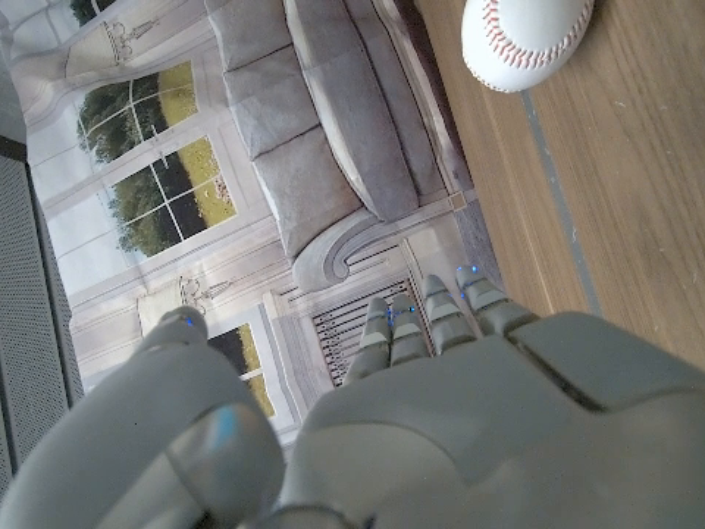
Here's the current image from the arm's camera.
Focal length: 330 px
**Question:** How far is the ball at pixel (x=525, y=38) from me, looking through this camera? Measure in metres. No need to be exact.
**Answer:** 0.18 metres

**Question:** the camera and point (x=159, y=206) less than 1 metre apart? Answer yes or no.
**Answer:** yes

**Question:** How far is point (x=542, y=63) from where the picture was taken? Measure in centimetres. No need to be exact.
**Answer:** 19 centimetres

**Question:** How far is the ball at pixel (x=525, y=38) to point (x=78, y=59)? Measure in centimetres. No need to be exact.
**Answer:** 92 centimetres

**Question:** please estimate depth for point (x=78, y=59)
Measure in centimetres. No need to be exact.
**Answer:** 72 centimetres

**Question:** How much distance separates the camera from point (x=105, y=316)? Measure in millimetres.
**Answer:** 669 millimetres

